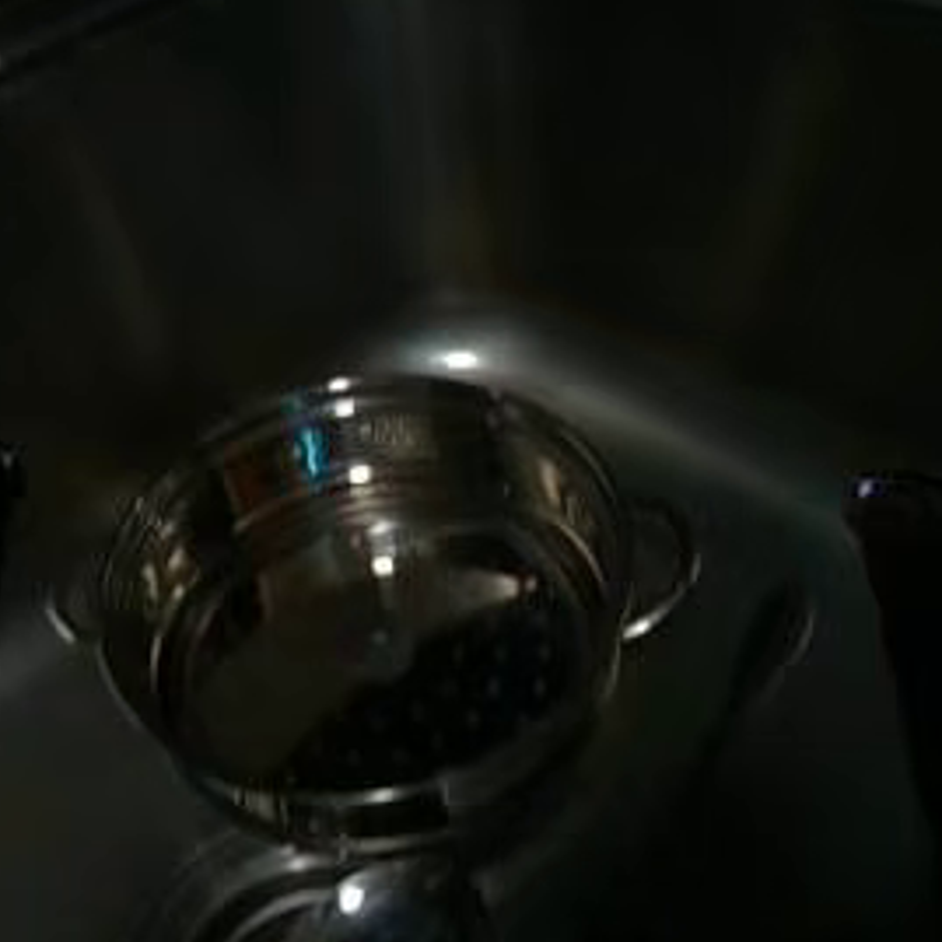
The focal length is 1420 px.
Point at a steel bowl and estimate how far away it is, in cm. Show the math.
Location: (362, 611)
Endpoints: (212, 798), (535, 406)
Span in pixels = sqrt((535 - 212)**2 + (798 - 406)**2) = 508 px
True span ~ 16.6 cm
Depth = focal length * true span / span in pixels = 1420 * 16.6 / 508 = 46.4 cm
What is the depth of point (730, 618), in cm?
46.8
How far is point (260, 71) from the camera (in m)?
0.46
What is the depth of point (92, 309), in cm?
44.7
